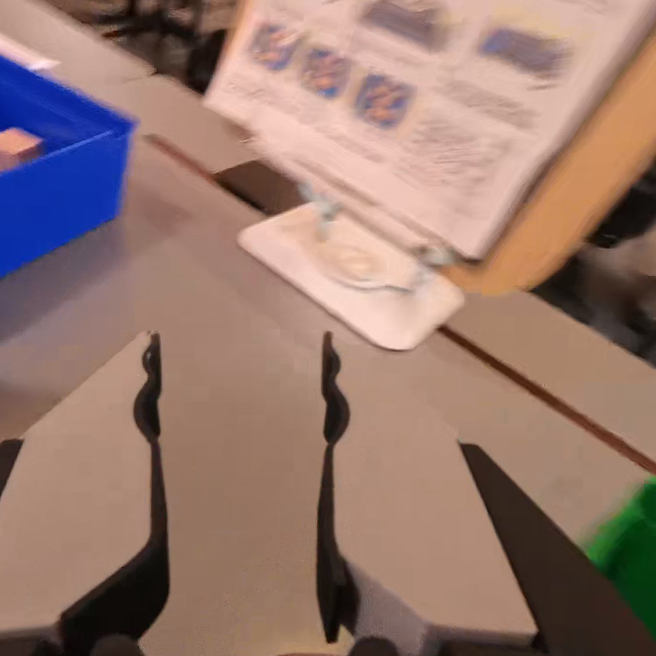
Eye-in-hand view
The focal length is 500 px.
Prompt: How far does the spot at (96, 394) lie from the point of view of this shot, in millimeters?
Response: Estimated at 97mm.

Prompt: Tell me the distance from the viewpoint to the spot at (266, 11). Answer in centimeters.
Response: It's roughly 45.5cm from the lens.

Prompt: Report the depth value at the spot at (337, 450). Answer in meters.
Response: Maybe 0.091m.

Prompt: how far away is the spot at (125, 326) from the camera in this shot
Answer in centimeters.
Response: I'd say 41.4cm.

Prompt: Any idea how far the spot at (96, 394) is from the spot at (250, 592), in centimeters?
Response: My estimate is 24.6cm.

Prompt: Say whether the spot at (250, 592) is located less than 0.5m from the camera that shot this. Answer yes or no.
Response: yes

